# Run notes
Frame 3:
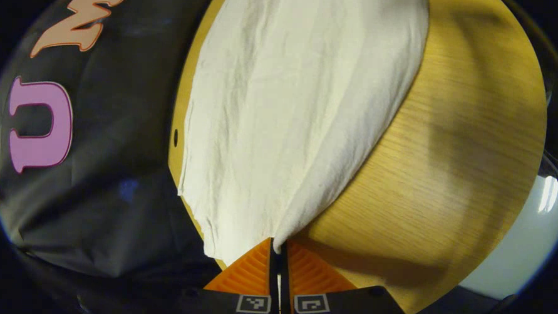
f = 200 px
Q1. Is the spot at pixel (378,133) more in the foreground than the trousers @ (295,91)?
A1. Yes

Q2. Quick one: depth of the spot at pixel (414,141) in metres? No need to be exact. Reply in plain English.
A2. The depth is 0.08 metres.

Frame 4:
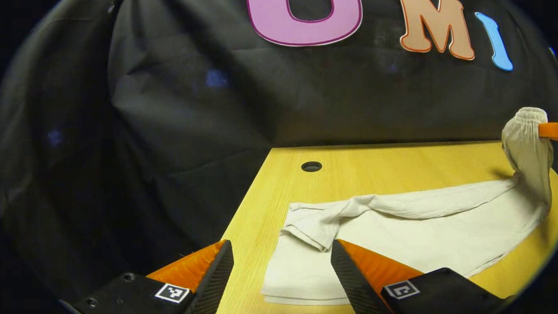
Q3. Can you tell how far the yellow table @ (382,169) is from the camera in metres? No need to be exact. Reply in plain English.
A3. 0.45 metres, roughly.

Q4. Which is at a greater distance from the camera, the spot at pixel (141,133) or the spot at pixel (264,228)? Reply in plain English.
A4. The spot at pixel (141,133), by depth.

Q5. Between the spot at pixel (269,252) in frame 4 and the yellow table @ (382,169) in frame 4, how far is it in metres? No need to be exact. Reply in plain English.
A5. Straight line: 0.35 metres.

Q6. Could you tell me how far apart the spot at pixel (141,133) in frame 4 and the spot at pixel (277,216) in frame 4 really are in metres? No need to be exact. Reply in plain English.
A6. Close to 0.49 metres.

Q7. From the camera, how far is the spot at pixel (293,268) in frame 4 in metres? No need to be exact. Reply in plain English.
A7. The spot at pixel (293,268) in frame 4 sits about 0.23 metres away.

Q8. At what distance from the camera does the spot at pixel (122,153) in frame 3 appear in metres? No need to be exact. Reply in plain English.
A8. 0.44 metres from the camera.

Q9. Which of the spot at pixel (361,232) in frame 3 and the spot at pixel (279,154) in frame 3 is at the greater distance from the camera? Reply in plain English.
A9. The more distant is the spot at pixel (279,154) in frame 3.

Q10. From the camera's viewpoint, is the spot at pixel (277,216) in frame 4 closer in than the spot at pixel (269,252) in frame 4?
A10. No

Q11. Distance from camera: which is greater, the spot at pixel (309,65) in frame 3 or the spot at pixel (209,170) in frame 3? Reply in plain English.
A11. The spot at pixel (209,170) in frame 3 lies farther out.

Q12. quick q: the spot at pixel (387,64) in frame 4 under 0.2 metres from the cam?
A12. No

